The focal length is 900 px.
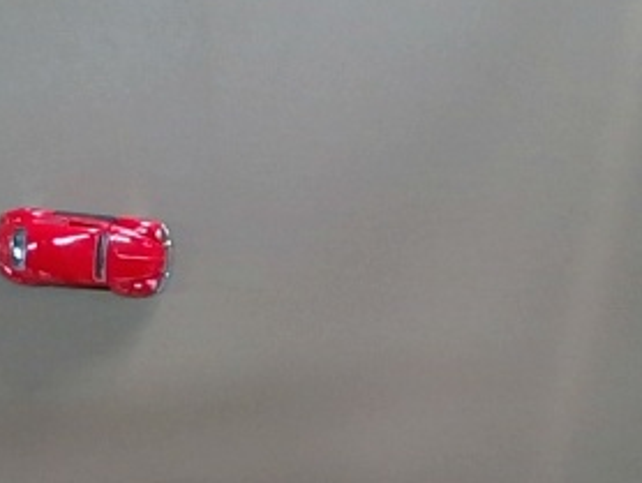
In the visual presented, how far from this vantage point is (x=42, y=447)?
0.568m

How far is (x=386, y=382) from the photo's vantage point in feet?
2.000

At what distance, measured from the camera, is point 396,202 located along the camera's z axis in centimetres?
60.2

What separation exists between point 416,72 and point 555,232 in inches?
5.48

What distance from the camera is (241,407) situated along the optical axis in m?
0.592

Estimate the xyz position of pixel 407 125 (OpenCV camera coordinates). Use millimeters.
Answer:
(53, -72, 600)

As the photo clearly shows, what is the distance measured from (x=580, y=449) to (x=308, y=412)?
0.630ft

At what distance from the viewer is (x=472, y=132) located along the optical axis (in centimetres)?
60.8

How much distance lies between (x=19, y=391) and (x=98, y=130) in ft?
0.582

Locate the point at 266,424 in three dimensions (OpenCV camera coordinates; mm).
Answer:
(-36, 123, 596)

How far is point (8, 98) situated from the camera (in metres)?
0.550

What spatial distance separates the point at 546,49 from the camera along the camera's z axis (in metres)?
0.613

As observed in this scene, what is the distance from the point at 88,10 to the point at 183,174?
4.56 inches

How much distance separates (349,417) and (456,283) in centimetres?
11.3

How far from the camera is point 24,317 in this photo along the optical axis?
1.838ft

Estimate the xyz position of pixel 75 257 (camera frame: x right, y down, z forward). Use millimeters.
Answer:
(-152, 9, 543)

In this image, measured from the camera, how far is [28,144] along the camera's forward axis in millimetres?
555

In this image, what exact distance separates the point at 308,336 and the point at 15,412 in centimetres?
20.1
